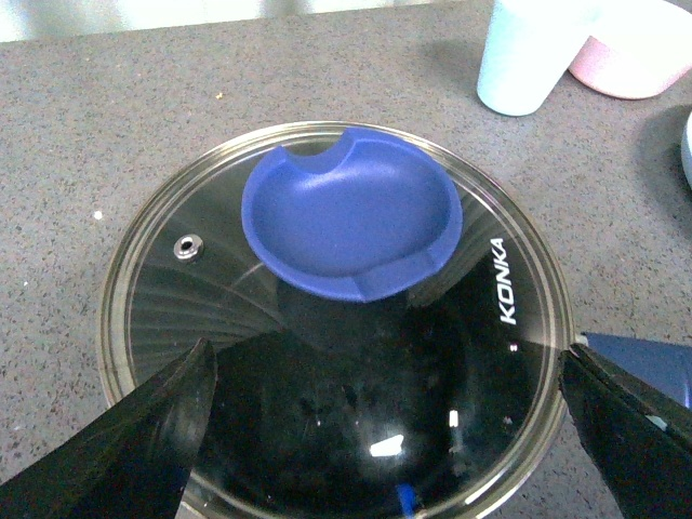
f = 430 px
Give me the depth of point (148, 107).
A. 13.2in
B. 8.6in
A
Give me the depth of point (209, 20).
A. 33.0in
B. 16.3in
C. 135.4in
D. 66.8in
B
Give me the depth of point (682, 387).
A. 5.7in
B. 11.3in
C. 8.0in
A
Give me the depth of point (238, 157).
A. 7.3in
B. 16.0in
A
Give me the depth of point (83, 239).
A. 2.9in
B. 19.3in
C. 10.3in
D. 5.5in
C
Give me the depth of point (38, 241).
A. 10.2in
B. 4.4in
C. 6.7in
A
